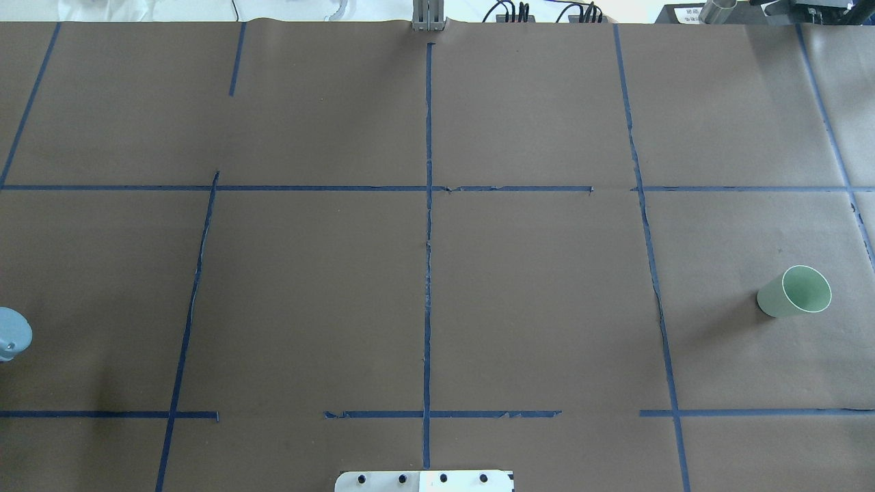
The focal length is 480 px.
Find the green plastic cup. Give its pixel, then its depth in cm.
(800, 289), 79.7 cm
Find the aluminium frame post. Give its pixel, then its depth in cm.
(427, 15), 98.9 cm
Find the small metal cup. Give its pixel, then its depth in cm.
(714, 11), 107.6 cm
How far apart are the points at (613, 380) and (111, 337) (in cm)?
82.8
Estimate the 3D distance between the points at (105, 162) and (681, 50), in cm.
118.9
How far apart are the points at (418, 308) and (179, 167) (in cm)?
53.0
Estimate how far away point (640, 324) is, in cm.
81.2
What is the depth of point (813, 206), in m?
0.894
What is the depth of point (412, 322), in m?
0.807
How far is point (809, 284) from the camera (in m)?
0.783
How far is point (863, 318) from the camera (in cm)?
81.9
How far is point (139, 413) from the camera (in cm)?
75.1
